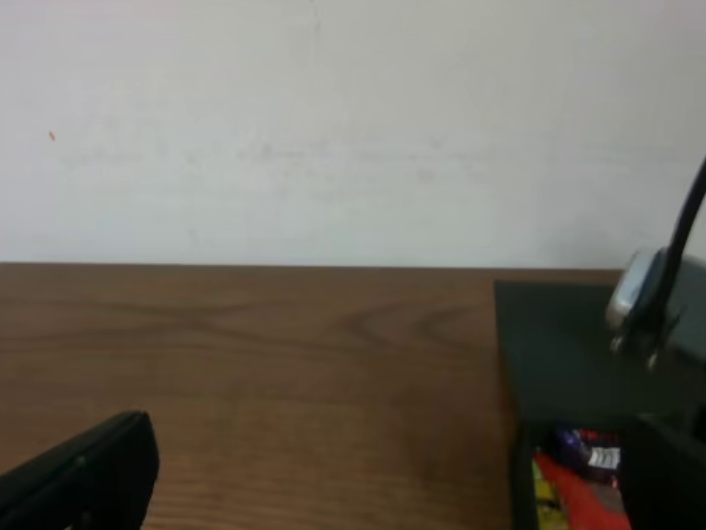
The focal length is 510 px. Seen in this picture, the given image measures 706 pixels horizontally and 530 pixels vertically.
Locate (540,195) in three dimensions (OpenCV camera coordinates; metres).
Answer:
(0.233, -0.086, 0.617)

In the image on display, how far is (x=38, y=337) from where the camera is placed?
0.635m

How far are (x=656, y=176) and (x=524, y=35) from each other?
0.240 metres

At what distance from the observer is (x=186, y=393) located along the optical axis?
0.554m

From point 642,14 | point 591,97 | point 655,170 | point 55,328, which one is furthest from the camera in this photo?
point 55,328

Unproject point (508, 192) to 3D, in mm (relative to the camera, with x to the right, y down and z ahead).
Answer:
(195, -90, 619)

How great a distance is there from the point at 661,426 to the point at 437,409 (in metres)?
0.449

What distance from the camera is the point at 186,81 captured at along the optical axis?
59.1 cm

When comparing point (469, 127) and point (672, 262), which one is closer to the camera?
point (672, 262)

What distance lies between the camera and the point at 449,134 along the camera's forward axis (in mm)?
587

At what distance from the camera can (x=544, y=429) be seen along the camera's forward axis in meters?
0.412

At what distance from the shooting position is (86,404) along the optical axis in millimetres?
555

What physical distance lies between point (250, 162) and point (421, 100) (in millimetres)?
226

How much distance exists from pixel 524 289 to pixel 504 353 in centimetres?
12.4

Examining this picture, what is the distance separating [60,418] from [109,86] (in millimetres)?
375

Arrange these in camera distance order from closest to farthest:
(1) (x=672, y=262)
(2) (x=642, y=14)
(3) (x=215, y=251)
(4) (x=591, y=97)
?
(1) (x=672, y=262) < (2) (x=642, y=14) < (4) (x=591, y=97) < (3) (x=215, y=251)

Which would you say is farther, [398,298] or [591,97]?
[398,298]

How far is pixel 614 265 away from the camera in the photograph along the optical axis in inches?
26.11

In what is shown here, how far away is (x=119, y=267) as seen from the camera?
72.2 cm

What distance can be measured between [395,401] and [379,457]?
6.3cm

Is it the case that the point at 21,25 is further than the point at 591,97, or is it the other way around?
the point at 21,25

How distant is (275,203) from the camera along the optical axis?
0.673 m

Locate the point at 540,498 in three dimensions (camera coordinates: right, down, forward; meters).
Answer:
(0.142, 0.177, 0.376)
